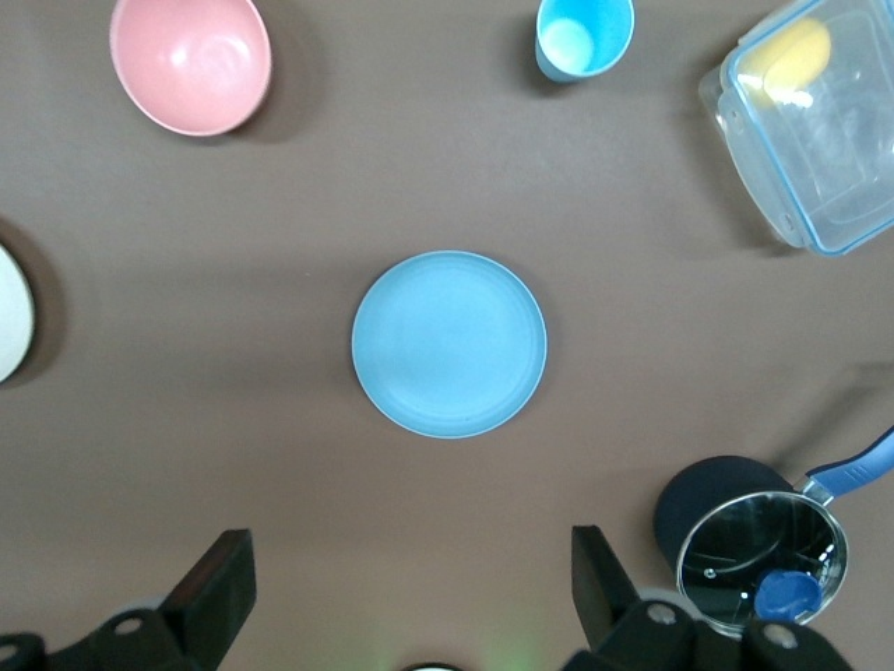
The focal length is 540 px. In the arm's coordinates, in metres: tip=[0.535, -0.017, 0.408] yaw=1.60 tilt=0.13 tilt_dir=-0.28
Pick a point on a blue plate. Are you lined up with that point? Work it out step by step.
Blue plate: pixel (449, 345)
Spot straight below the gripper: (451, 299)
Gap right in the image: about -0.003 m
Gap up in the image: about -0.049 m
Image right, in the arm's axes = (cos(yaw), sin(yaw)) = (cos(1.60), sin(1.60)) = (-0.029, 1.000)
Image up, in the arm's axes = (-sin(yaw), cos(yaw)) = (-1.000, -0.029)
Move = gap right * image right + gap up * image up = -0.003 * (-0.029, 1.000) + (-0.049) * (-1.000, -0.029) = (0.049, -0.002) m
Goal = tip + move = (0.535, -0.017) + (0.049, -0.002) = (0.584, -0.019) m
Length of the move = sqrt(0.049^2 + (-0.002)^2) = 0.049 m
Lined up (within 0.02 m)? 0.049 >= 0.02, so no
